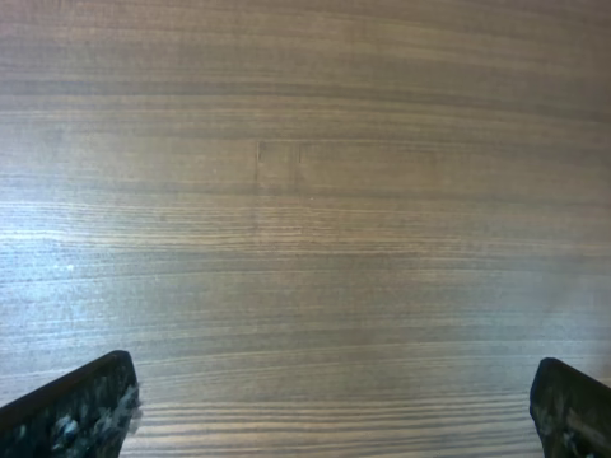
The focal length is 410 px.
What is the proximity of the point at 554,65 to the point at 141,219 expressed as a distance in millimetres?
464

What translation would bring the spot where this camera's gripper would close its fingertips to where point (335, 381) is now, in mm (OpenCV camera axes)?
(18, 92, 245)

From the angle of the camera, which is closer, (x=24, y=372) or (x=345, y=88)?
(x=24, y=372)

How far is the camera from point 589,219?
0.403 meters

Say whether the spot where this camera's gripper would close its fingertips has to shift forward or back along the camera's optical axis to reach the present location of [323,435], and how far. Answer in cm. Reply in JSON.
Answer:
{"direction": "forward", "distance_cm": 23.4}

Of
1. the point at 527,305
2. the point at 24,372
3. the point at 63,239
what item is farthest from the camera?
the point at 527,305

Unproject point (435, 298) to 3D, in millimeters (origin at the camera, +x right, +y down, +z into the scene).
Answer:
(119, 63, 365)

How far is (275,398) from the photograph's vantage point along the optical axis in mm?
331

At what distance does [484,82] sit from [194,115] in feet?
0.986

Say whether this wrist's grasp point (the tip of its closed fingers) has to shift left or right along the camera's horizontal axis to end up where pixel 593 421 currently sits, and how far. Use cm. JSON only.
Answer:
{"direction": "right", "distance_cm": 4.5}

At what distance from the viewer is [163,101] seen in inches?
14.99

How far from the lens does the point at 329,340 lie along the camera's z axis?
1.138ft

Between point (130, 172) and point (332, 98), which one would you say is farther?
point (332, 98)

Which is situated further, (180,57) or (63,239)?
(180,57)

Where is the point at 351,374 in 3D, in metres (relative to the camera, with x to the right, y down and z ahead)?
(0.039, 0.122, 0.342)

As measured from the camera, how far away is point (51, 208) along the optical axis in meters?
0.348

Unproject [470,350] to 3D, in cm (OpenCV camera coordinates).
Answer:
(14.8, 10.9, 35.8)

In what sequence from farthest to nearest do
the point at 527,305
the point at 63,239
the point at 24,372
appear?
the point at 527,305 → the point at 63,239 → the point at 24,372

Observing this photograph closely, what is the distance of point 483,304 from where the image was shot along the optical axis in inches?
14.53

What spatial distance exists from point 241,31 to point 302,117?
10.7 centimetres

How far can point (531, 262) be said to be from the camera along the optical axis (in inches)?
15.13

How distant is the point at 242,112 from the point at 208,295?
0.169 meters

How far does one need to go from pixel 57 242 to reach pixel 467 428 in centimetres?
37.1

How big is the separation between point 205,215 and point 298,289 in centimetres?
10.1

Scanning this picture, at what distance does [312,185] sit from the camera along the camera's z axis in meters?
0.378

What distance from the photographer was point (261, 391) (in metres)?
0.332

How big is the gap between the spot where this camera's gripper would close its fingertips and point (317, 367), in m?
0.258
